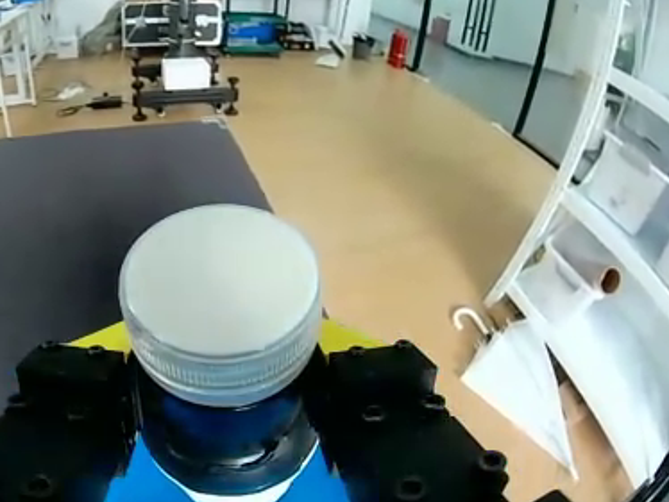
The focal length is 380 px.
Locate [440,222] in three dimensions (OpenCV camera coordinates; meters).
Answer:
(0.547, -0.128, 1.883)

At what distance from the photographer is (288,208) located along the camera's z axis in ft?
5.645

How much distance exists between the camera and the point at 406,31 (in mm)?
3799

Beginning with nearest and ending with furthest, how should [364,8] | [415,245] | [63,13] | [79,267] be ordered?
1. [79,267]
2. [415,245]
3. [63,13]
4. [364,8]

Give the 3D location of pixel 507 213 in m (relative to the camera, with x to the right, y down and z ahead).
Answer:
(1.032, -0.174, 2.075)

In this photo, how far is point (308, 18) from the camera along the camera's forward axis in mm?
3860

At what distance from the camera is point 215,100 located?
6.945ft

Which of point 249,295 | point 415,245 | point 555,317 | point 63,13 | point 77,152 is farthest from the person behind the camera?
point 63,13

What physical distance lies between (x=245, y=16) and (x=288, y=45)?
615 millimetres

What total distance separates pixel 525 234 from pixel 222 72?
2.634m

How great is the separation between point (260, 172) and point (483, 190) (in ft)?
4.487

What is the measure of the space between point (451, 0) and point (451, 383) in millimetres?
3586

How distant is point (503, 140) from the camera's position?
291.9 centimetres

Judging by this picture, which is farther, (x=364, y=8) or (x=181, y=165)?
(x=364, y=8)

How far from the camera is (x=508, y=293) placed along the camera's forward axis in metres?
1.373

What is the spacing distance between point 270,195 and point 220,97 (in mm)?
874

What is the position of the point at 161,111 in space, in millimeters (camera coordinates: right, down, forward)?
(-1056, -858, 2053)

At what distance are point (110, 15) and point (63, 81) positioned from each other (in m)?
1.147

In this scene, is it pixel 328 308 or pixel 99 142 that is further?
pixel 328 308

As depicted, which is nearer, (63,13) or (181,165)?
(181,165)

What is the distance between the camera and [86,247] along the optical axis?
311 mm

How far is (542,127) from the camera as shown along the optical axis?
2.774m

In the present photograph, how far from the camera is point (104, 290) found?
0.285 m
